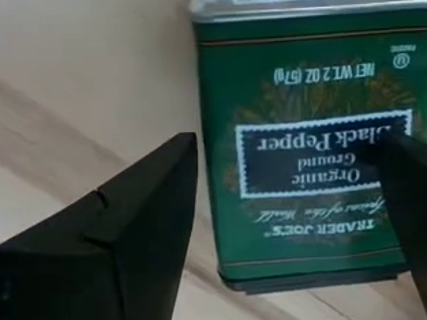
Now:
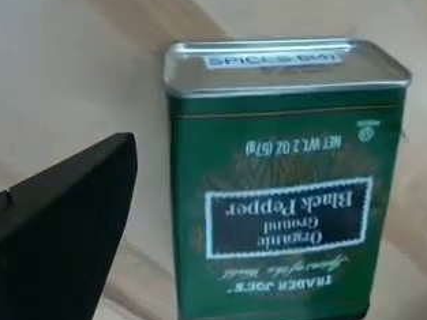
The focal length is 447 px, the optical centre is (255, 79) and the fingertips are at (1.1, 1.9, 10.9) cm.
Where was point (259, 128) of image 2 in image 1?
[286, 55]
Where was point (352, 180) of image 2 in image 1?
[389, 113]
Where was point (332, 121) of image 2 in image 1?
[363, 47]
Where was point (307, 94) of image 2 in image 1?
[334, 16]
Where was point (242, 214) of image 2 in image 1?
[274, 149]
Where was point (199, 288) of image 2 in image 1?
[235, 229]
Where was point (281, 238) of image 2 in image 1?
[317, 177]
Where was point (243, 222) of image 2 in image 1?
[276, 158]
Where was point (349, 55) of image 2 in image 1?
out of view
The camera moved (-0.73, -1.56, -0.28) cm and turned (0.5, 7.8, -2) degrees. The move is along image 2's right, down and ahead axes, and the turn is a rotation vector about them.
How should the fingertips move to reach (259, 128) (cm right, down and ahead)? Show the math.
In image 1: (286, 55)
Lens distortion: small
With the camera's turn undone = (286, 55) rotated by (-0.5, -7.8, 2) degrees = (226, 59)
Parallax in y = 59 - 128 = -69 px
Pixels from centre = 59 - 79 = -20 px
Depth = (focal length * move down - pixels from centre * move ahead) / parallax = (447 * (-1.56) - (-20) * (-0.28)) / (-69) = (-697.32 - 5.6) / (-69) = -702.92 / (-69) = 10.2 cm
Right of the camera = (x - centre x) * depth / focal length = (259 - 255) * 10.2 / 447 = 0.1 cm
Down from the camera = (y - centre y) * depth / focal length = (128 - 79) * 10.2 / 447 = 1.1 cm
Offset = (right, down, depth) - fingertips = (0.1, 1.1, 10.2) - (1.1, 1.9, 10.9) = (-1.0, -0.8, -0.7) cm
Between the fingers? yes
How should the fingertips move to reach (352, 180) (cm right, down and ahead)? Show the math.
In image 1: (389, 113)
Lens distortion: small
With the camera's turn undone = (389, 113) rotated by (-0.5, -7.8, 2) degrees = (324, 119)
Parallax in y = 119 - 180 = -61 px
Pixels from centre = 119 - 79 = 40 px
Depth = (focal length * move down - pixels from centre * move ahead) / parallax = (447 * (-1.56) - 40 * (-0.28)) / (-61) = (-697.32 - (-11.2)) / (-61) = -686.12 / (-61) = 11.2 cm
Right of the camera = (x - centre x) * depth / focal length = (352 - 255) * 11.2 / 447 = 2.4 cm
Down from the camera = (y - centre y) * depth / focal length = (180 - 79) * 11.2 / 447 = 2.5 cm
Offset = (right, down, depth) - fingertips = (2.4, 2.5, 11.2) - (1.1, 1.9, 10.9) = (1.3, 0.6, 0.3) cm
Between the fingers? yes
